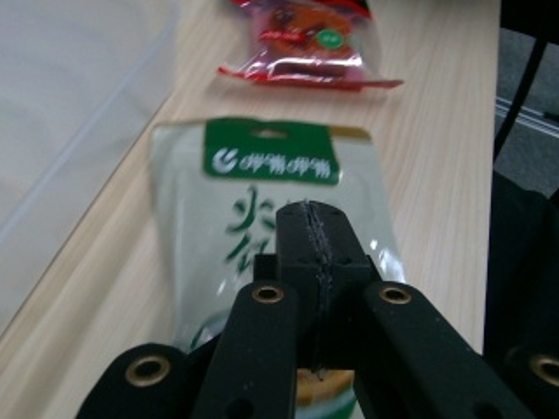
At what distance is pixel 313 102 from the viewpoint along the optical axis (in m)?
0.245

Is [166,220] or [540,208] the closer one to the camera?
[166,220]

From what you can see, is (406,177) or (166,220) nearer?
(166,220)

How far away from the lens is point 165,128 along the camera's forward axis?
0.212m

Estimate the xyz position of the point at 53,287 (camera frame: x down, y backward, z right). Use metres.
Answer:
(0.034, -0.165, -0.100)

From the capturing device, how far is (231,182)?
193 millimetres

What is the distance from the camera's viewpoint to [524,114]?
3.989 ft

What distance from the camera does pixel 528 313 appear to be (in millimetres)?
237

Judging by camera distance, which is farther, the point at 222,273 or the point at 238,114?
the point at 238,114

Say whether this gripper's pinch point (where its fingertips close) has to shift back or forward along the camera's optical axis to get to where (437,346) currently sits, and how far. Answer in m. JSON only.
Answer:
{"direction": "back", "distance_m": 0.059}

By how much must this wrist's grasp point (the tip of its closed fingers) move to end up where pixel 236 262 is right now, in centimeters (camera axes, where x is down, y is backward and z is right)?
(1.6, -5.5, -2.7)

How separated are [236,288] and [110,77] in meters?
0.110

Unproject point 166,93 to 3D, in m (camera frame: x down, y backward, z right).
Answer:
(-0.069, -0.224, -0.067)

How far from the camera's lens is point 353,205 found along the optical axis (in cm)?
20.1

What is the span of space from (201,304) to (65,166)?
7.9cm

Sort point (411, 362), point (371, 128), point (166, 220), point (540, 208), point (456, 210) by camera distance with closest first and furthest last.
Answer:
point (411, 362) → point (166, 220) → point (456, 210) → point (371, 128) → point (540, 208)

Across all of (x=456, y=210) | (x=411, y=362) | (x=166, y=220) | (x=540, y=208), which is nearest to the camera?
(x=411, y=362)

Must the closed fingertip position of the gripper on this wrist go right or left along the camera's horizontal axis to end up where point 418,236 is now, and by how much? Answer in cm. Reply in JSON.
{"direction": "right", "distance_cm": 6.6}

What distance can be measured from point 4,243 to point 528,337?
0.271 metres

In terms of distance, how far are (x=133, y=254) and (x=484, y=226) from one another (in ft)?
0.614

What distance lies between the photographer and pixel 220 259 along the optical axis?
0.551 ft

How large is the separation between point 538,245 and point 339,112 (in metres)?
0.171

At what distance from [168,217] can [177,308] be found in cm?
5.0

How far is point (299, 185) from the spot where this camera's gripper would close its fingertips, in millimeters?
88

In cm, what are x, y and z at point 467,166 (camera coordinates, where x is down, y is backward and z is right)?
(-2.6, -23.4, 11.5)

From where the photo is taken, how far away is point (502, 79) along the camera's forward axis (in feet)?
4.212

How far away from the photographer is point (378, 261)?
0.187 m
